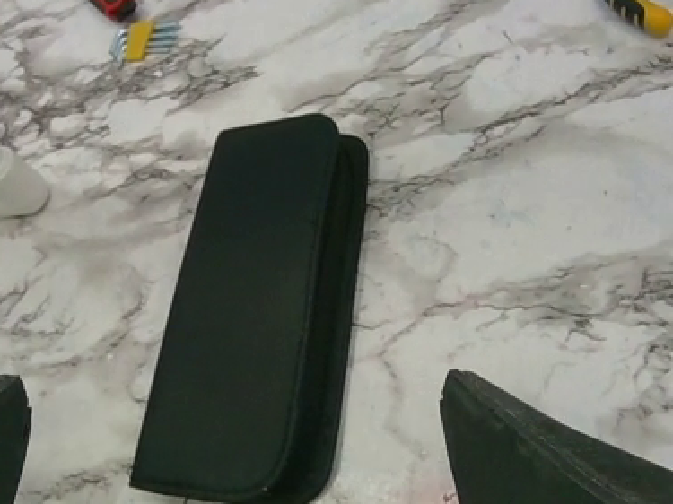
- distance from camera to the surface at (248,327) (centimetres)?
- Looks like 35.8 centimetres.
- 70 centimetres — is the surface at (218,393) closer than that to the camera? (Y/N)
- Y.
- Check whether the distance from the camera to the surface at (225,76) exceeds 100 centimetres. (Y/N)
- N.
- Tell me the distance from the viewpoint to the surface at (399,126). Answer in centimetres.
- Roughly 41.6 centimetres.
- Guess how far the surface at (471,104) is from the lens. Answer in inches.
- I'd say 16.0 inches.
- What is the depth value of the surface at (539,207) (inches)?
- The depth is 14.2 inches.
